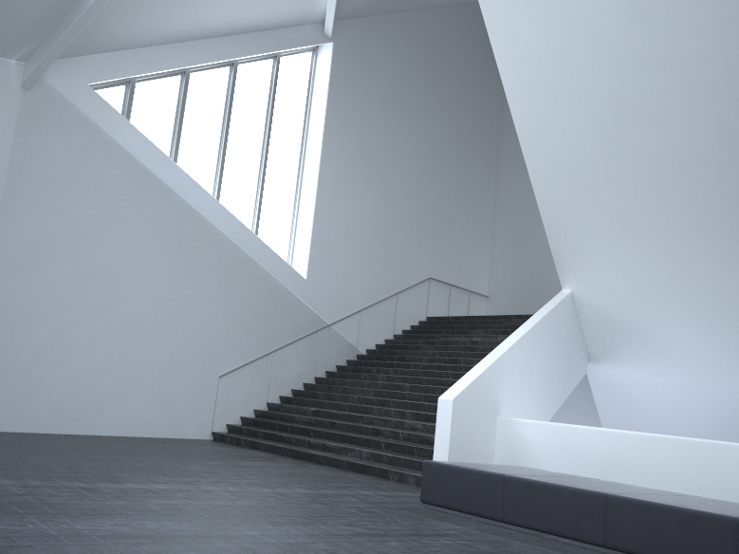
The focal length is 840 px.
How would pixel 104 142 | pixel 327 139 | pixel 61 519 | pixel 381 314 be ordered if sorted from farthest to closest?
pixel 381 314 > pixel 327 139 > pixel 104 142 > pixel 61 519

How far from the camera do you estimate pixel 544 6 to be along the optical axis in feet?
39.7

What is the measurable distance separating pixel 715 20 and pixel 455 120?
1483 cm

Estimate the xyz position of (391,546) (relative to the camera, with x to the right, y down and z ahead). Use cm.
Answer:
(17, 215, 679)

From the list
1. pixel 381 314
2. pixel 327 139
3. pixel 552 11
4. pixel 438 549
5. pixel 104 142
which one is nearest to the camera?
pixel 438 549

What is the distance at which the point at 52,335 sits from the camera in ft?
46.6

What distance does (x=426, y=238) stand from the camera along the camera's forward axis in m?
23.5

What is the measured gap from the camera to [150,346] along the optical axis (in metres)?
15.9

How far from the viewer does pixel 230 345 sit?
1752 cm

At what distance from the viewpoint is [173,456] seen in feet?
40.8

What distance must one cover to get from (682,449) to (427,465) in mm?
3867

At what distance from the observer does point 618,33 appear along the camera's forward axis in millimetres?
11453

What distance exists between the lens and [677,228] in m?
13.4

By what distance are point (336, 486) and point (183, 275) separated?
23.1 feet

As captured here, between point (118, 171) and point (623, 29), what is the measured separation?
9.05 m

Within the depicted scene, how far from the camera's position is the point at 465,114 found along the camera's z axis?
83.0 ft

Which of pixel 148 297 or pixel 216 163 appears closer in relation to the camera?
pixel 148 297

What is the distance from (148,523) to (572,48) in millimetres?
9052

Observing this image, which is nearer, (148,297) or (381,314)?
(148,297)

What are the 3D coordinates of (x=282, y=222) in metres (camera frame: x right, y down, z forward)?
(-2.05, -1.28, 19.70)

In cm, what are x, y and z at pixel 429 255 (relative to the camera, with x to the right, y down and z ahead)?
(167, -60, 2365)

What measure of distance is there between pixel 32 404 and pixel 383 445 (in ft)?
19.2

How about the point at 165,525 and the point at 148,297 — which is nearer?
the point at 165,525
